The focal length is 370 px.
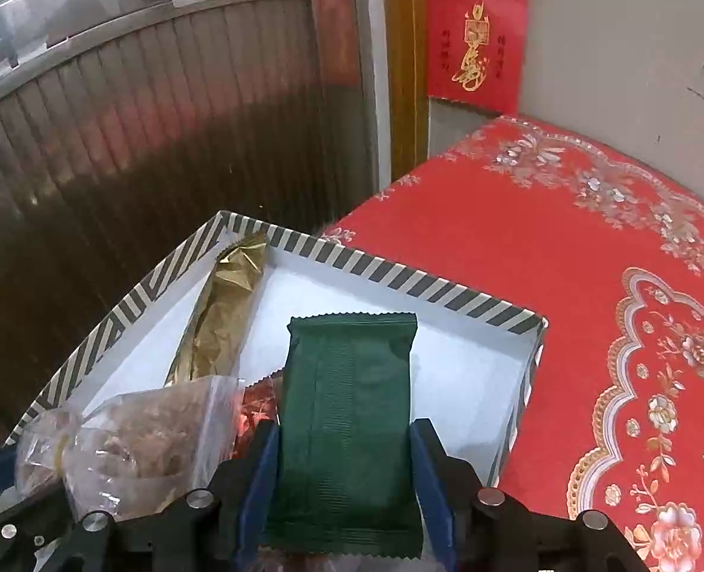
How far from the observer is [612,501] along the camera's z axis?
12.6cm

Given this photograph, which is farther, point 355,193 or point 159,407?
point 355,193

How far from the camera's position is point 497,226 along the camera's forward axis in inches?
11.12

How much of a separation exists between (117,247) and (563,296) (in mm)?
422

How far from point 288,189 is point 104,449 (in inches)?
18.65

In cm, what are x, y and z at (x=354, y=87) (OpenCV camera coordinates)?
(0.6, -32.7, 53.7)

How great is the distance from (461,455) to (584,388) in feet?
0.292

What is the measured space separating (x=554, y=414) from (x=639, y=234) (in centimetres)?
24.4

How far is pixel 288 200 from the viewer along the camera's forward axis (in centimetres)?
53.7

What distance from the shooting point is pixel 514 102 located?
1.596ft

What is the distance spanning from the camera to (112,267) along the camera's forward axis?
34.4cm

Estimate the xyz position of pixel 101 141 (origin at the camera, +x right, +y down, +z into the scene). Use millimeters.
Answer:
(-242, -153, 279)

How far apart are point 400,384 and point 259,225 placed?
154 mm

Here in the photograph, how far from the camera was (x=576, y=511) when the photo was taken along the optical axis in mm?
127

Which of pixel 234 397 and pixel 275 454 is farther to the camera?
pixel 234 397

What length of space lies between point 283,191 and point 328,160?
0.331 feet

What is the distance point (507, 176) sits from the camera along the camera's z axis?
344mm

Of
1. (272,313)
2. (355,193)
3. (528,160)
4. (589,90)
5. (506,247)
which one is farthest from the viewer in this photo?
(355,193)

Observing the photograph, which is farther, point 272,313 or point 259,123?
point 259,123

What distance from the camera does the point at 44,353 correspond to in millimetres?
294

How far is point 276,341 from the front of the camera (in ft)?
0.678

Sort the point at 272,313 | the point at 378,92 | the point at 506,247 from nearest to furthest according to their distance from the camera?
the point at 272,313 → the point at 506,247 → the point at 378,92

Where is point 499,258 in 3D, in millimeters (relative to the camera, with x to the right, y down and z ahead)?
(108, -22, 254)
